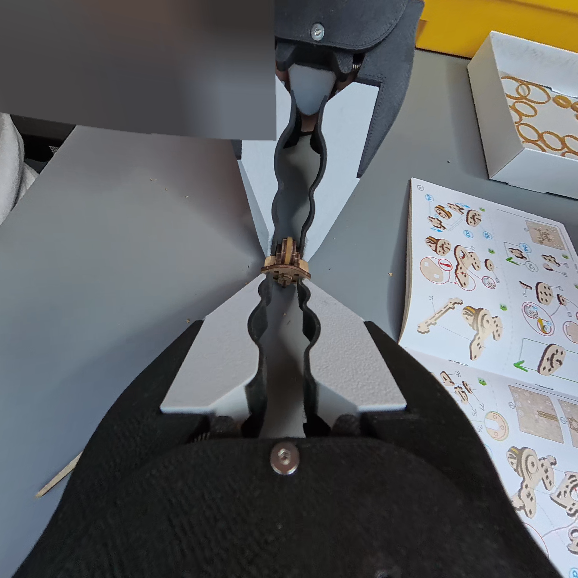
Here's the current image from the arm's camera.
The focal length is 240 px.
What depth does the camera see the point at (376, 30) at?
10.7 cm
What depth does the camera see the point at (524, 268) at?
18.6 cm
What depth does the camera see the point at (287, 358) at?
14.9 cm
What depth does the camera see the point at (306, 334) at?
10.9 cm
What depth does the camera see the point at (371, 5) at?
10.4 cm
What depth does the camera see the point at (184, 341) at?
8.3 cm
